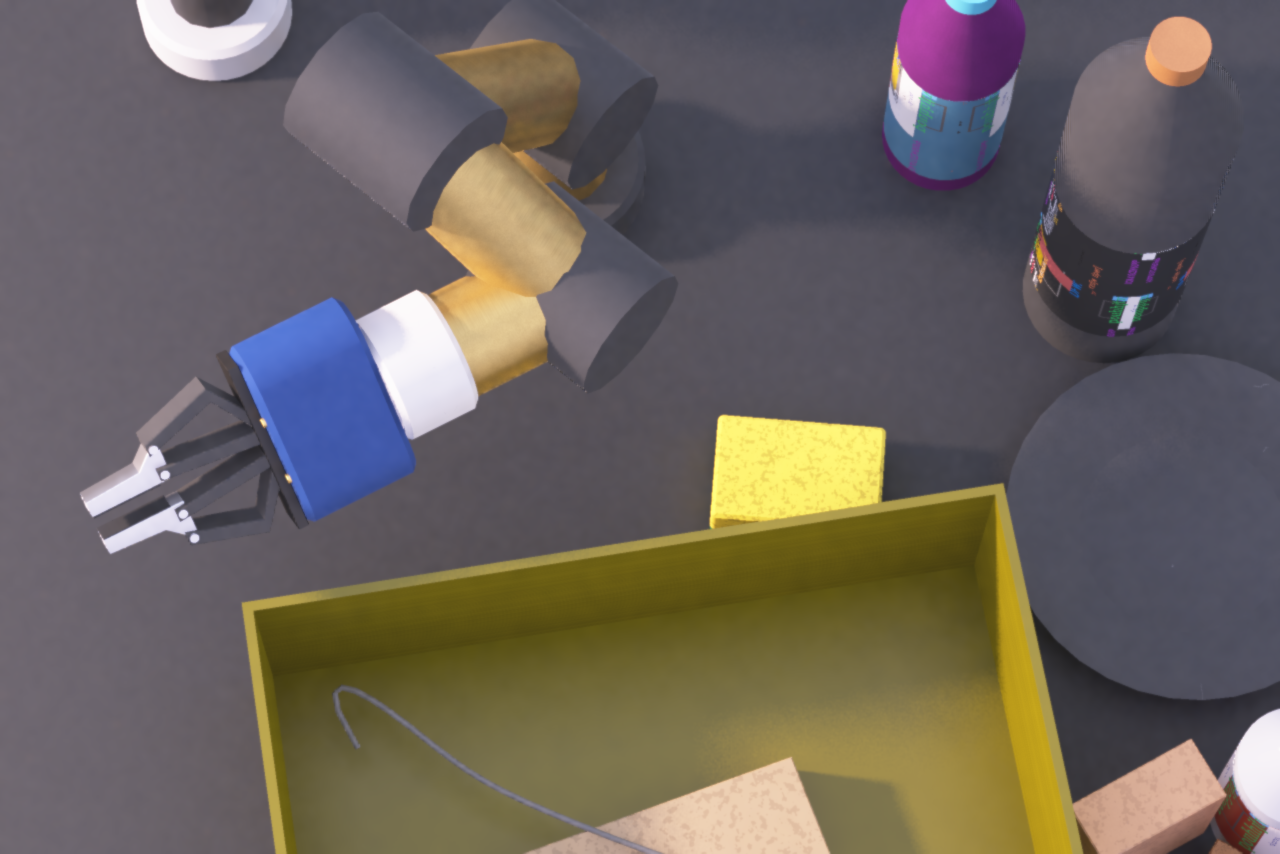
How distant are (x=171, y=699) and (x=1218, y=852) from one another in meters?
0.568

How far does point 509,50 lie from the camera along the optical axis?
1.885 metres

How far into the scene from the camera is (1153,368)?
202.5 cm

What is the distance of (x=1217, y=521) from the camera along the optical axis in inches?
79.09

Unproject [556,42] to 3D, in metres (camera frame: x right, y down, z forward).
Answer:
(-0.045, -0.205, 1.934)

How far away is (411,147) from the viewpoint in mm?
1753

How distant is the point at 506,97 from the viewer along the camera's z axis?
1.844m

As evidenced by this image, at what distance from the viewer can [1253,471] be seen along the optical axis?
202.0cm

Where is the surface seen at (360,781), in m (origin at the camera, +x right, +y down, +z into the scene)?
(-0.151, 0.191, 1.954)

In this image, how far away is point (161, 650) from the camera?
198.2cm

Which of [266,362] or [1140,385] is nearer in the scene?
[266,362]

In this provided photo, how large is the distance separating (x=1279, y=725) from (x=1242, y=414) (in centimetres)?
23.1

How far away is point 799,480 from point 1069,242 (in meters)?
0.199

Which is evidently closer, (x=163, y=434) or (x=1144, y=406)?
(x=163, y=434)

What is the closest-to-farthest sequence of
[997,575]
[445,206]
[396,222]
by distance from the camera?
[445,206], [997,575], [396,222]

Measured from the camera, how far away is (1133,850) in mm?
1876

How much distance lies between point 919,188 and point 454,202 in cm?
38.6
